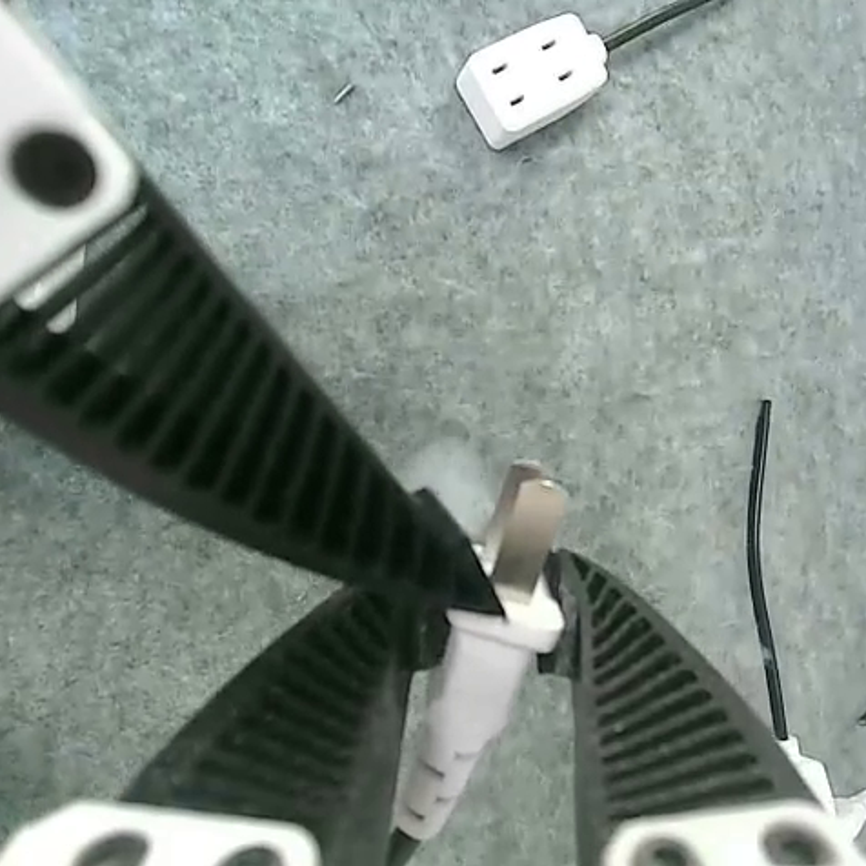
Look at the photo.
Range to the plug at column 521, row 82?
Looks like 30.1 centimeters.

The plug at column 521, row 82 less wide than 7 centimeters? (Y/N)
Y.

How long is it, the plug at column 521, row 82?
About 5.8 centimeters.

